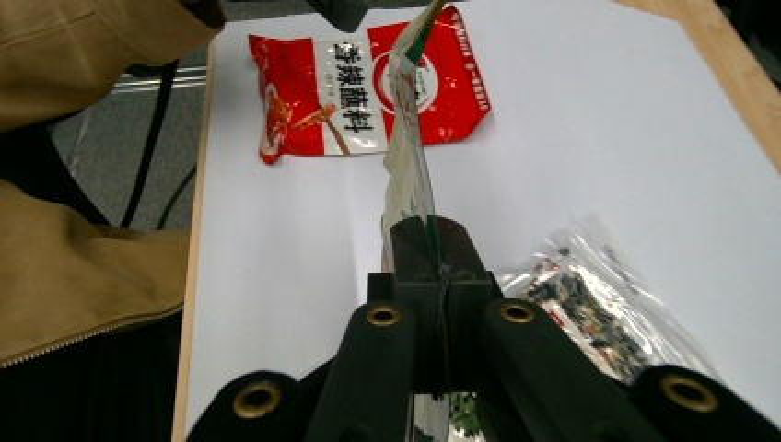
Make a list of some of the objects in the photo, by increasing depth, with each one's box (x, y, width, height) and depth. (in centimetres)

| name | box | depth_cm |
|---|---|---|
| clear plastic bag | [497, 221, 221, 162] | 29.8 |
| red seasoning packet | [249, 6, 241, 158] | 37.6 |

